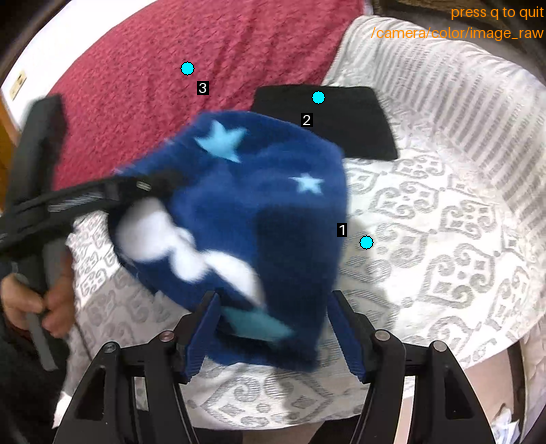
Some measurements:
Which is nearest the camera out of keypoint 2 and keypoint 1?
Keypoint 1.

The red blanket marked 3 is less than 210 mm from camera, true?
No.

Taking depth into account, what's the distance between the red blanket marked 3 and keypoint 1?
About 510 mm.

